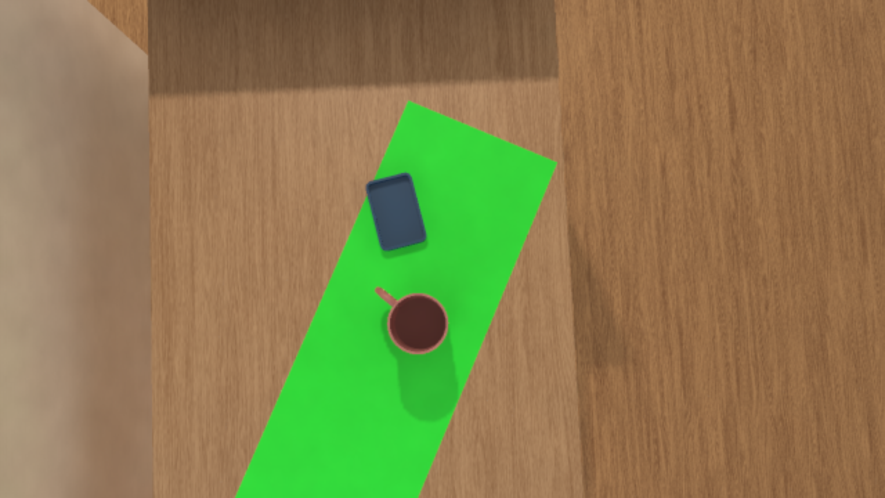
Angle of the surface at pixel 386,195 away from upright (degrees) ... 90
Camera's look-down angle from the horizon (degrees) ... 85
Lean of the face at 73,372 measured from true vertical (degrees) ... 0
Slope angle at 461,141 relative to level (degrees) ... 0
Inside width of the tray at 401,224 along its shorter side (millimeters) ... 60
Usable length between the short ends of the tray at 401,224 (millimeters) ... 95
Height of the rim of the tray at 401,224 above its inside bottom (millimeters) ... 11
